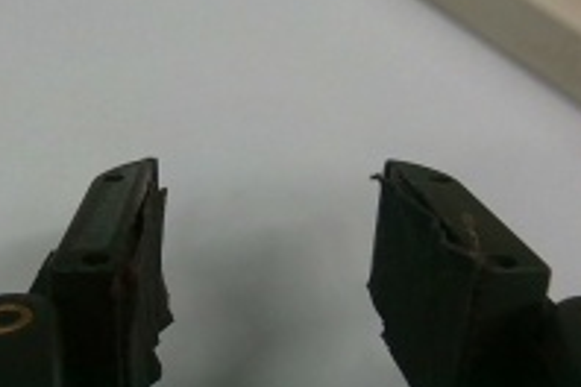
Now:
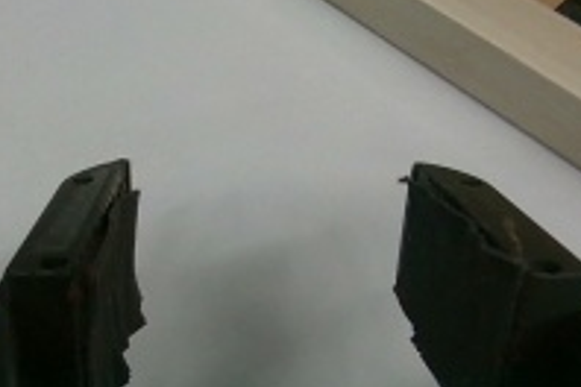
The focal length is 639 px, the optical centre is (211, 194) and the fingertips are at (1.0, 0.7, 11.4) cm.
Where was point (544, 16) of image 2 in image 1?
out of view
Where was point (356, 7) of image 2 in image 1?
[460, 8]
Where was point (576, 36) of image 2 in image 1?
out of view
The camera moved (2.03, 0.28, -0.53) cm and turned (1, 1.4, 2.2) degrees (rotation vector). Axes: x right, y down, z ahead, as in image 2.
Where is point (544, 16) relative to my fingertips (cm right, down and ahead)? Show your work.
Match in image 1: out of view, so can't triangulate
Estimated depth ~ 17.0 cm
Right of the camera = (x - centre x) * depth / focal length = (544 - 211) * 17.0 / 639 = 8.9 cm
Down from the camera = (y - centre y) * depth / focal length = (16 - 194) * 17.0 / 639 = -4.7 cm
Offset = (right, down, depth) - fingertips = (8.9, -4.7, 17.0) - (1.0, 0.7, 11.4) = (7.9, -5.4, 5.6) cm
Is that point where the fingertips would close? no
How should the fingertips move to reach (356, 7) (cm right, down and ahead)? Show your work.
Match in image 1: (460, 8)
Lens distortion: small
With the camera's turn undone = (460, 8) rotated by (-1, -1.4, -2.2) degrees = (434, 13)
Parallax in x = 434 - 356 = 78 px
Pixels from centre = 434 - 211 = 223 px
Depth = (focal length * move right - pixels from centre * move ahead) / parallax = (639 * 2.03 - 223 * (-0.53)) / 78 = (1297.17 - (-118.19)) / 78 = 1415.36 / 78 = 18.1 cm
Right of the camera = (x - centre x) * depth / focal length = (356 - 211) * 18.1 / 639 = 4.1 cm
Down from the camera = (y - centre y) * depth / focal length = (7 - 194) * 18.1 / 639 = -5.3 cm
Offset = (right, down, depth) - fingertips = (4.1, -5.3, 18.1) - (1.0, 0.7, 11.4) = (3.1, -6.0, 6.7) cm
Is that point where the fingertips would close? no
